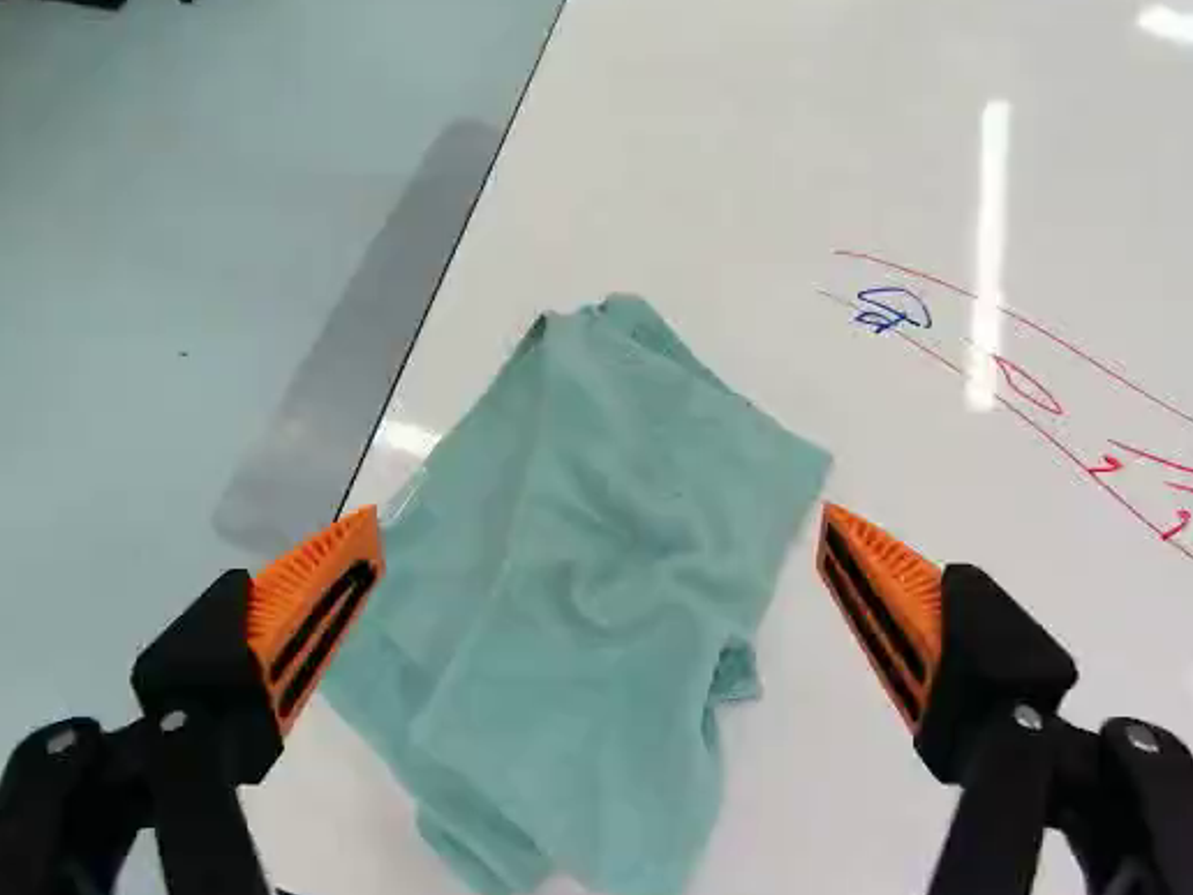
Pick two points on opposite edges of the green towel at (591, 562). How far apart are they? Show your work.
Real size ≈ 25.8 cm
Opposite edges: (469, 882), (677, 338)
Apparent size = √((677 - 469)² + (882 - 338)²) = 582 px
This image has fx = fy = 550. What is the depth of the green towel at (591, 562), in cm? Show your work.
Distance from the camera = focal length · real size / apparent size = 550 · 25.8 / 582 = 24.4 cm
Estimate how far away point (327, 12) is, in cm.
167.2
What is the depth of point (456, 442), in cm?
29.4
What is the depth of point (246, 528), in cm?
104.8
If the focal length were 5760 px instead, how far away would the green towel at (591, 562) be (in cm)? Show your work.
Distance from the camera = focal length · real size / apparent size = 5760 · 25.8 / 582 = 255.3 cm
